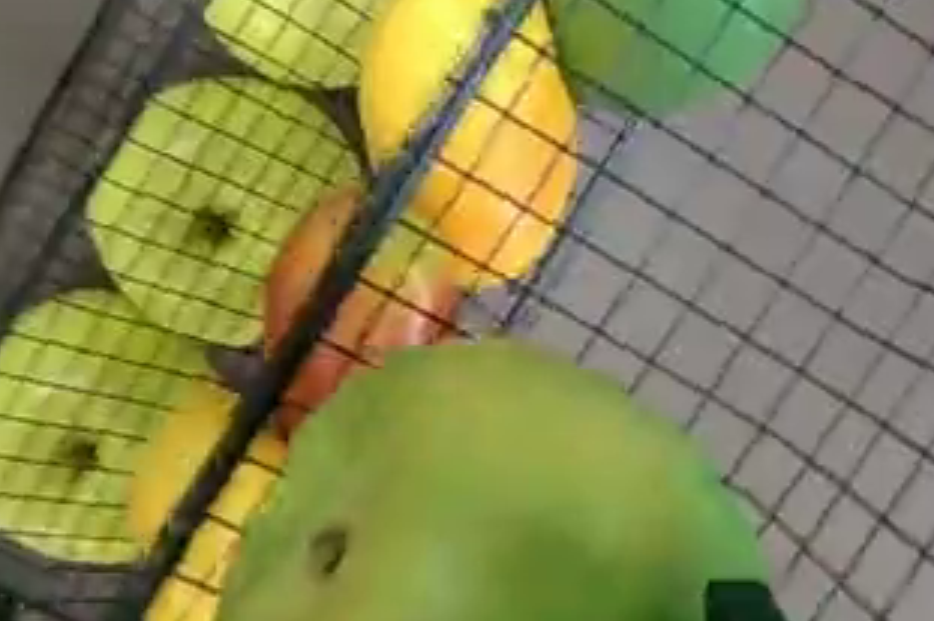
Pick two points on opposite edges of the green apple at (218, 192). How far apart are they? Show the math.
Physical span ~ 10.3 cm
Endpoints: (146, 311), (282, 88)
Apparent span = sqrt((282 - 146)**2 + (311 - 88)**2) = 261 px
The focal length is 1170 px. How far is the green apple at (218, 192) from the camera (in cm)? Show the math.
Depth = focal length * physical span / apparent span = 1170 * 10.3 / 261 = 46.2 cm
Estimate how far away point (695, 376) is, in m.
0.59
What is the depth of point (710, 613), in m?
0.13
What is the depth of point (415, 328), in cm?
34.5
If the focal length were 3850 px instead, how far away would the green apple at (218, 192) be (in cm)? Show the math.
Depth = focal length * physical span / apparent span = 3850 * 10.3 / 261 = 151.9 cm
